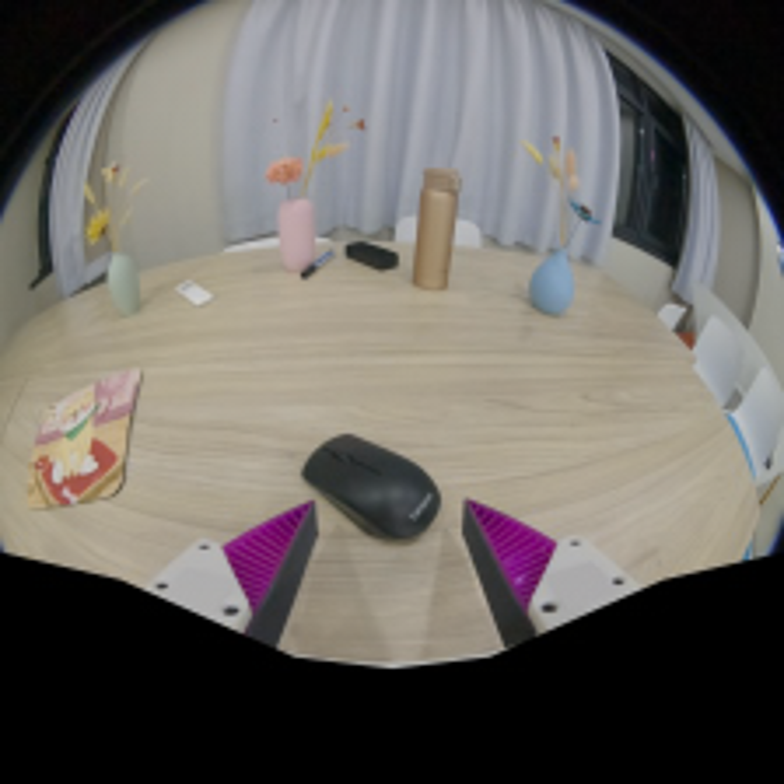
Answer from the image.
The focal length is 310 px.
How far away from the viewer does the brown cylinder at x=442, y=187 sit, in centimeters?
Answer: It's 39.4 cm away.
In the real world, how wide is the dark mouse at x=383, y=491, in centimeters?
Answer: About 5.5 cm across.
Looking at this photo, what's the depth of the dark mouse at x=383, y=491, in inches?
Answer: I'd say 7.8 in.
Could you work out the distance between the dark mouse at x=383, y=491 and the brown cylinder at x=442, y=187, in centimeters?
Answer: Roughly 43.8 cm.
